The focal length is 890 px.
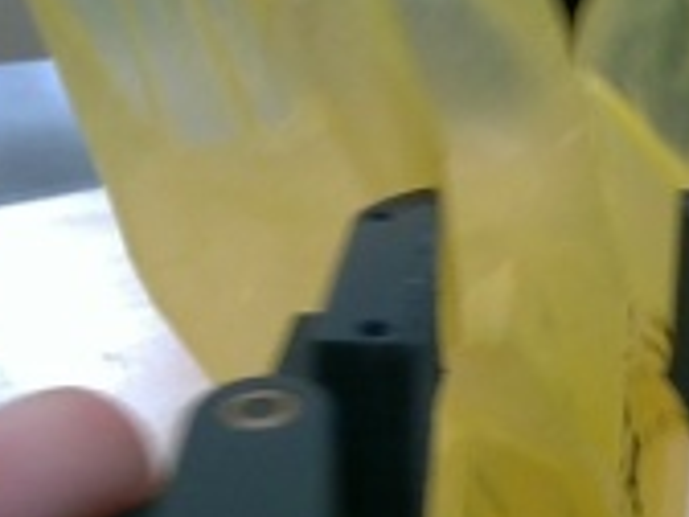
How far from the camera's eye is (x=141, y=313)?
48.5 centimetres

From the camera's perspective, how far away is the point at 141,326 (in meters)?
0.48

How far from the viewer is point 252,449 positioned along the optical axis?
67mm

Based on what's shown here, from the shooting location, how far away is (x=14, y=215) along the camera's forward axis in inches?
22.15

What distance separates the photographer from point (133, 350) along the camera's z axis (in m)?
0.46

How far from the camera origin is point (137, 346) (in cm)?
46.2
